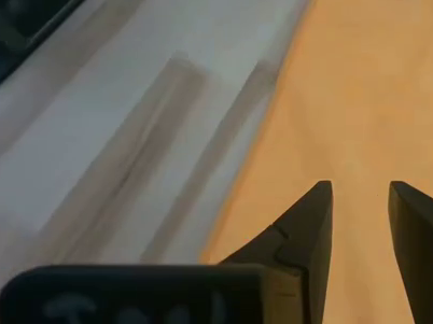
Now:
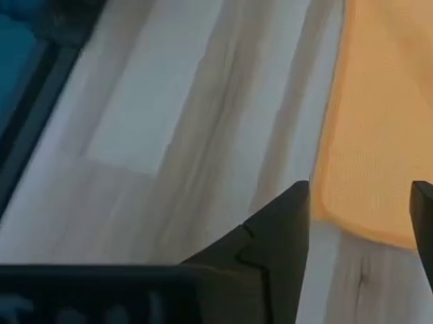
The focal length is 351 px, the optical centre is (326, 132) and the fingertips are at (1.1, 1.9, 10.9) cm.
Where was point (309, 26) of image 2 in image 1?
[230, 118]
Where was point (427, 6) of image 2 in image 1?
[336, 125]
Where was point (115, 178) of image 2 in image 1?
out of view
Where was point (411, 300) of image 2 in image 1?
out of view
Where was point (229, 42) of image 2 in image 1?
[151, 118]
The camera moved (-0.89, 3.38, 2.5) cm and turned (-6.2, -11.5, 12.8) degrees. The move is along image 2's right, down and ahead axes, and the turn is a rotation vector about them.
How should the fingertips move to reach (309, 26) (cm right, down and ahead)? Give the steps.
Same point in image 1: (230, 118)
Lens distortion: small
With the camera's turn undone = (230, 118) rotated by (6.2, 11.5, -12.8) degrees = (297, 94)
Disparity in y = 94 - 26 = 68 px
Pixels from centre = 94 - 132 = -38 px
Depth = (focal length * move down - pixels from centre * move ahead) / disparity = (351 * 3.38 - (-38) * 2.5) / 68 = (1186.38 - (-95)) / 68 = 1281.38 / 68 = 18.8 cm
Right of the camera = (x - centre x) * depth / focal length = (309 - 326) * 18.8 / 351 = -0.9 cm
Down from the camera = (y - centre y) * depth / focal length = (26 - 132) * 18.8 / 351 = -5.7 cm
Offset = (right, down, depth) - fingertips = (-0.9, -5.7, 18.8) - (1.1, 1.9, 10.9) = (-2.0, -7.6, 7.9) cm
Would the fingertips close on that exact spot? no
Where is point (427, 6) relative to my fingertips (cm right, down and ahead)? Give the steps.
Same point in image 1: (336, 125)
Lens distortion: small
With the camera's turn undone = (336, 125) rotated by (6.2, 11.5, -12.8) degrees = (402, 76)
Disparity in y = 76 - 6 = 70 px
Pixels from centre = 76 - 132 = -56 px
Depth = (focal length * move down - pixels from centre * move ahead) / disparity = (351 * 3.38 - (-56) * 2.5) / 70 = (1186.38 - (-140)) / 70 = 1326.38 / 70 = 18.9 cm
Right of the camera = (x - centre x) * depth / focal length = (427 - 326) * 18.9 / 351 = 5.4 cm
Down from the camera = (y - centre y) * depth / focal length = (6 - 132) * 18.9 / 351 = -6.8 cm
Offset = (right, down, depth) - fingertips = (5.4, -6.8, 18.9) - (1.1, 1.9, 10.9) = (4.3, -8.7, 8.0) cm
Would the fingertips close on that exact spot? no
